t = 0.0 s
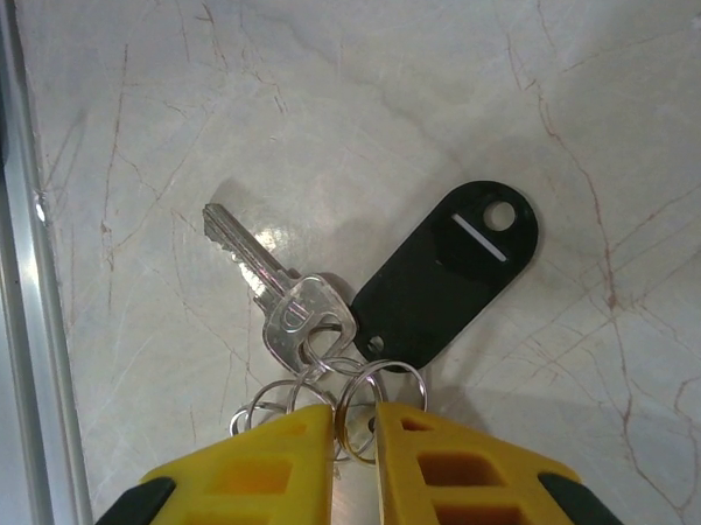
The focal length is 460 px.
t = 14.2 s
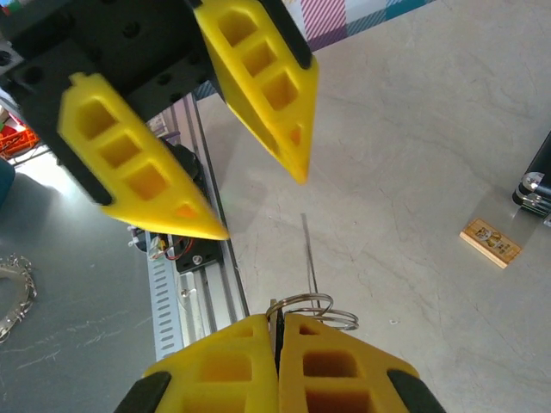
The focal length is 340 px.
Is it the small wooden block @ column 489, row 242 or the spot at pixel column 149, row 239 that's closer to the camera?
The closer one is the small wooden block @ column 489, row 242.
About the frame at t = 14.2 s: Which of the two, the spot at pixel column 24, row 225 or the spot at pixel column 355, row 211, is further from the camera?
The spot at pixel column 24, row 225 lies farther out.
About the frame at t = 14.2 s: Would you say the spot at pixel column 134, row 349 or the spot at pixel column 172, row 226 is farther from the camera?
The more distant is the spot at pixel column 134, row 349.
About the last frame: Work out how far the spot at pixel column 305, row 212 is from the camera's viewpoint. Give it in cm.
Around 49.4 centimetres.
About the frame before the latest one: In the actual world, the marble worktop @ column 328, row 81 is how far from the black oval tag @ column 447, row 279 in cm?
roughly 5.4 centimetres
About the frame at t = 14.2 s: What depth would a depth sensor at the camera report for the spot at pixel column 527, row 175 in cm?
Close to 37.9 centimetres.
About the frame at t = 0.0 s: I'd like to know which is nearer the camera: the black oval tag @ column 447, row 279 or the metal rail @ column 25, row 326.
Going with the black oval tag.
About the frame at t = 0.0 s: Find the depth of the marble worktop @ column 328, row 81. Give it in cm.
Around 10.8 centimetres.
